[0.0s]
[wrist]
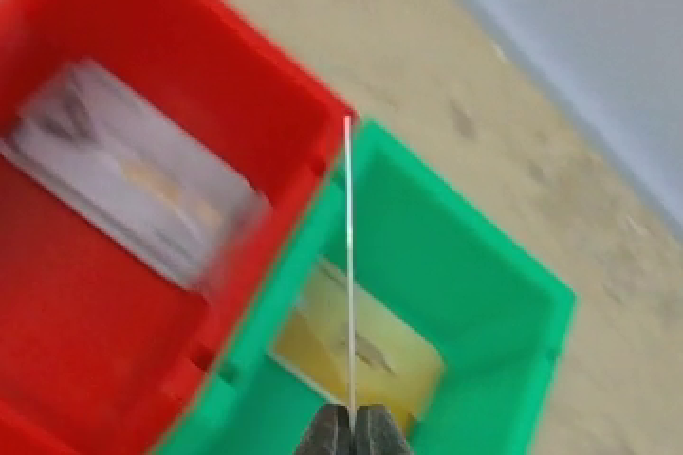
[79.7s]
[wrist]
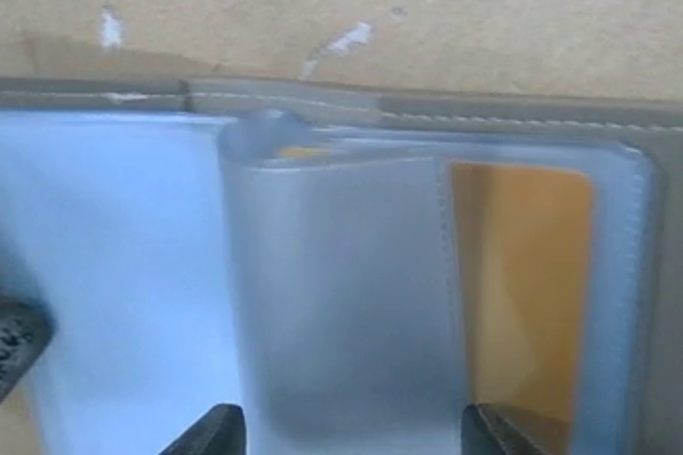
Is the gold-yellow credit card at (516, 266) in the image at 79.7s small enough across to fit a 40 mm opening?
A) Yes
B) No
A)

